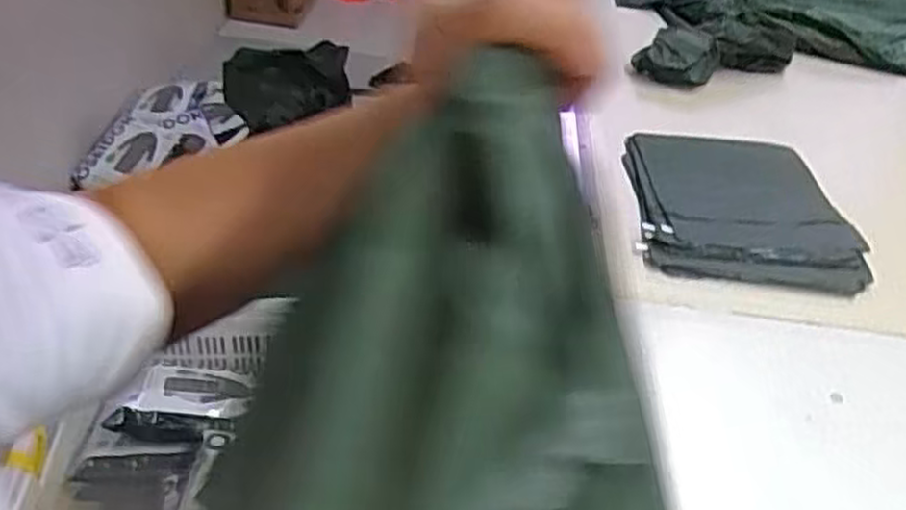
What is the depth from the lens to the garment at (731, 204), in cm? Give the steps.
Edge pixels: (638, 214), (866, 241)
True size parallel to the image plane ≈ 33.1 cm
Size in pixels = √((866 - 638)² + (241 - 214)²) = 230 px
Focal length ≈ 760 px
Distance = focal length × true size / size in pixels = 760 × 33.1 / 230 = 109.4 cm
